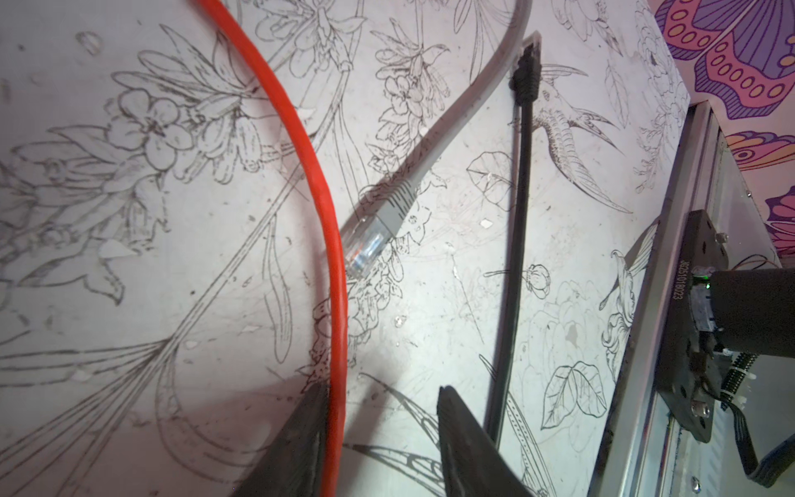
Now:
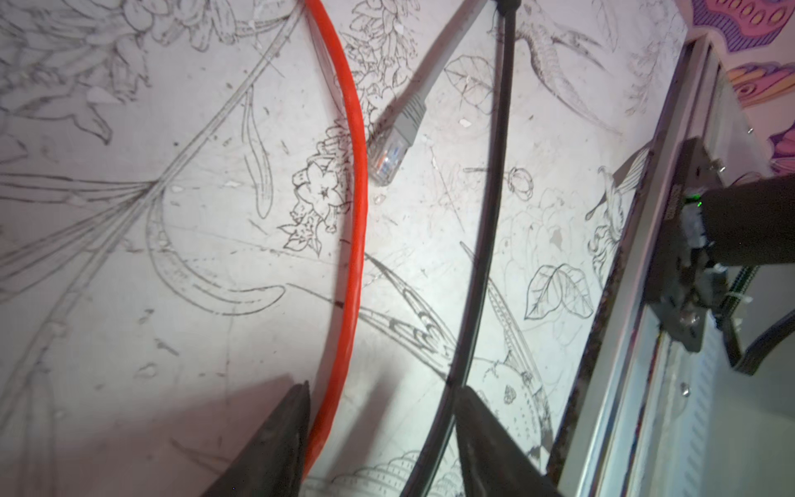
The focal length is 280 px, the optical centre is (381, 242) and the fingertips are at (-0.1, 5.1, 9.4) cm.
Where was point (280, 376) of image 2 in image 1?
out of view
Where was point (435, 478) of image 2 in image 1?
out of view
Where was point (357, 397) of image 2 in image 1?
out of view
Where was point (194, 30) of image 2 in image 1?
[218, 161]
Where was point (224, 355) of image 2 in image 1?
out of view
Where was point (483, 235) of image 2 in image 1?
[500, 343]
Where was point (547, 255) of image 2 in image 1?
[563, 355]
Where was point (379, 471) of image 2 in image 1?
out of view
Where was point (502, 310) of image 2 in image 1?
[519, 424]
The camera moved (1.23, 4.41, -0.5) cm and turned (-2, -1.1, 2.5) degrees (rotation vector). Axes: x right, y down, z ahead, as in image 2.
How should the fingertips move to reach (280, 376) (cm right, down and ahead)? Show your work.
Same point in image 1: out of view, so can't triangulate
Estimated depth ≈ 9.7 cm
Right of the camera ≈ -3.5 cm
Down from the camera ≈ 4.3 cm
From the fingertips = (right, down, depth) − fingertips = (-3.5, 4.3, 9.7) − (-0.1, 5.1, 9.4) = (-3.4, -0.8, 0.3) cm
Would the fingertips close on that exact spot? maybe
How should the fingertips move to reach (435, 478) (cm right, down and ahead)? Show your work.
Same point in image 1: out of view, so can't triangulate
Estimated depth ≈ 11.9 cm
Right of the camera ≈ 2.3 cm
Down from the camera ≈ 9.4 cm
From the fingertips = (right, down, depth) − fingertips = (2.3, 9.4, 11.9) − (-0.1, 5.1, 9.4) = (2.4, 4.3, 2.5) cm
Would the fingertips close on that exact spot? no
